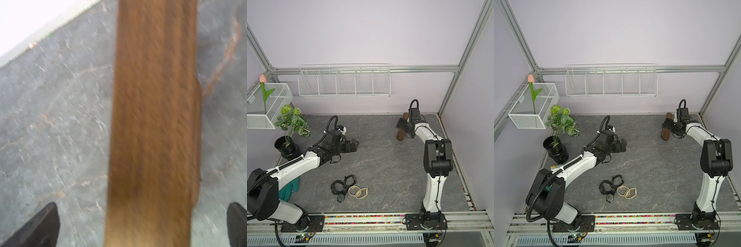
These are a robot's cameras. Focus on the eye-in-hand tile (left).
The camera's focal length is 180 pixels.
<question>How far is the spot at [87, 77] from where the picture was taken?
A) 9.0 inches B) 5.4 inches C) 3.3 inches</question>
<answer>A) 9.0 inches</answer>
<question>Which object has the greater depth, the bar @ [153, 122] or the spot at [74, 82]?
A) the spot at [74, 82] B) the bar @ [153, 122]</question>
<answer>A) the spot at [74, 82]</answer>
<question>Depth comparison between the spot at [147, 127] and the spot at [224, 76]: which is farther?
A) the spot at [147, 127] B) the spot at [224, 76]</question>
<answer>B) the spot at [224, 76]</answer>
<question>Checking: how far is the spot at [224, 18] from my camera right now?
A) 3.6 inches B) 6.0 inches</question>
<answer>B) 6.0 inches</answer>
